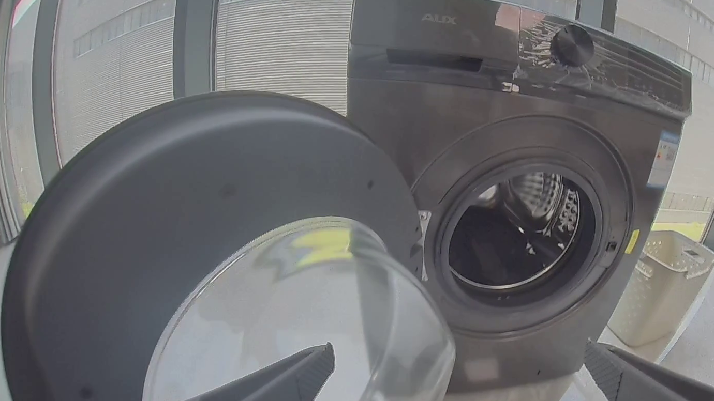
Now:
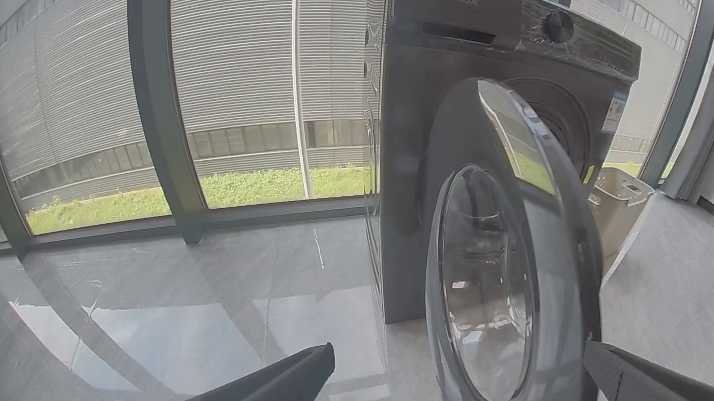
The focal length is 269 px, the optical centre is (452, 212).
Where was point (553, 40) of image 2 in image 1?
[567, 63]
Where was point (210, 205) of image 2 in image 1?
hidden
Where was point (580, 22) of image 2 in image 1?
[603, 41]
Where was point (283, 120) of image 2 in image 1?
hidden
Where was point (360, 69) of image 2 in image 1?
hidden
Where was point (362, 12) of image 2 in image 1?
hidden
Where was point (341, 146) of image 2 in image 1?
hidden
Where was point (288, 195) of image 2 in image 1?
hidden
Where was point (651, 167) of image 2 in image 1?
out of view
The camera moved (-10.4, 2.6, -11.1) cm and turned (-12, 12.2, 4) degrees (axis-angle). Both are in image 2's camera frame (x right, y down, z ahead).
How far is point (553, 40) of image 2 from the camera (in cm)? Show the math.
Match in image 1: (567, 63)
Lens distortion: too large to triangulate
Depth by eye ≈ 40.9 cm
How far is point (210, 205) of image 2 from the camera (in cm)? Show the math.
Match in image 1: hidden, so can't triangulate
Depth by eye ≈ 91.6 cm
